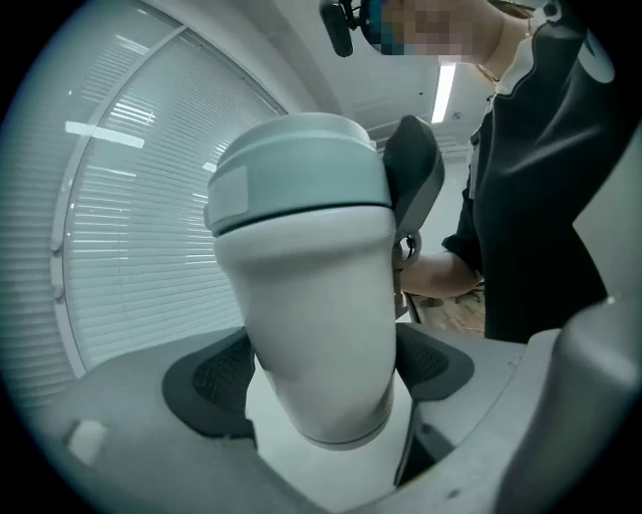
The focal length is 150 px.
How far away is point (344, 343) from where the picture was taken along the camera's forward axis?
0.046 meters
